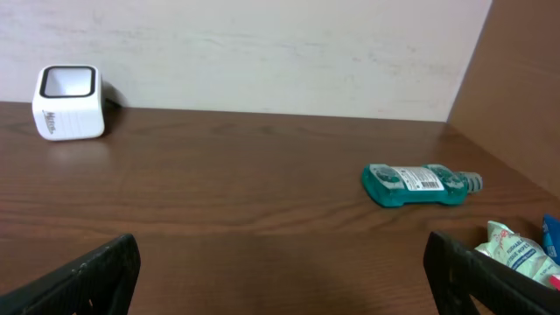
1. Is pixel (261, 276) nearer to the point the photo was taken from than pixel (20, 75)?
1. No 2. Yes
2
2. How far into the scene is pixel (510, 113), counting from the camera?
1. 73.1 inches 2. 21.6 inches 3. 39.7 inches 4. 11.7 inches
2
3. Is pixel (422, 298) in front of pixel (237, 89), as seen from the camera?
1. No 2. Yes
2
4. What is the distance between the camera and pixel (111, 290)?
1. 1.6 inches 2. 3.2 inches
2
